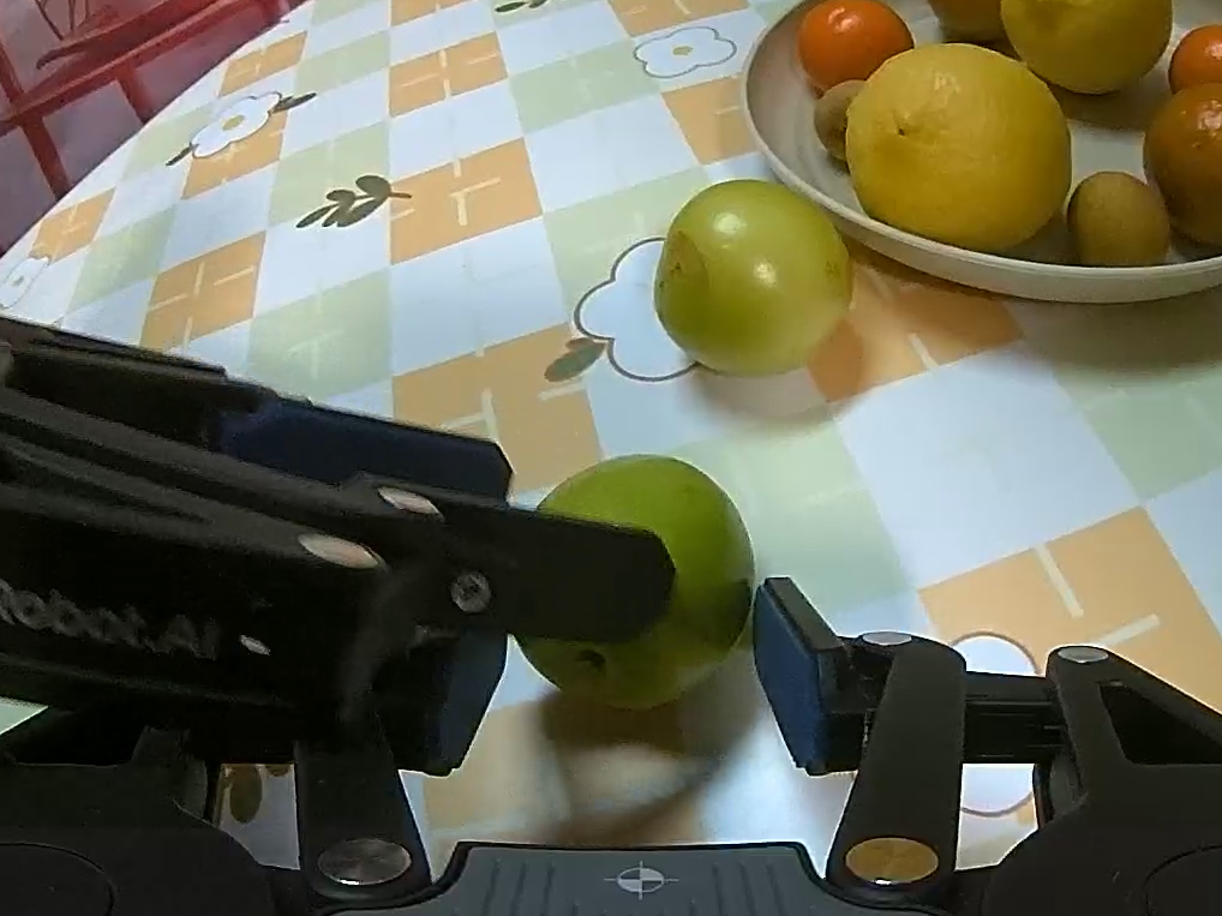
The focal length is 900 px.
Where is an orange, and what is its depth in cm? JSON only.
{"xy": [848, 34], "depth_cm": 26.5}
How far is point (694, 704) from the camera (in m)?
0.173
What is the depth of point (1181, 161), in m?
0.193
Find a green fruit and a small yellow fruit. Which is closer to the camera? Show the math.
Green fruit: pixel (754, 268), depth: about 19.7 cm
Small yellow fruit: pixel (1088, 7), depth: about 22.6 cm
Comparison: 19.7 < 22.6
Closer to the camera: green fruit
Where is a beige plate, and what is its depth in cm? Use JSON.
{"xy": [1107, 126], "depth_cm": 25.0}
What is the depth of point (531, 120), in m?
0.338
